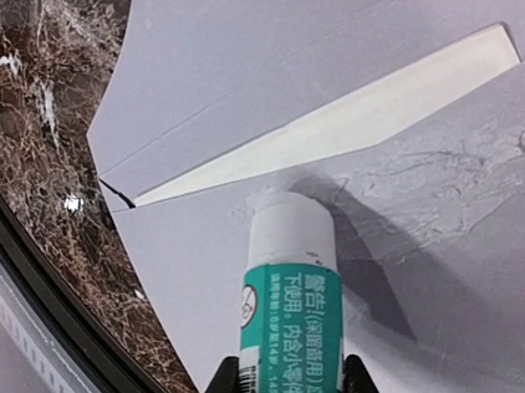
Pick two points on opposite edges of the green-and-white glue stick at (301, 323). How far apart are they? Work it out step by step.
Real size ≈ 2.2 cm
Edge pixels: (240, 323), (342, 323)
Size in the image = 342 - 240 = 102 px
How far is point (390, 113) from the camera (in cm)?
9.6
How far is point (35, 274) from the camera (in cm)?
20.9
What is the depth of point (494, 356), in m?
0.096
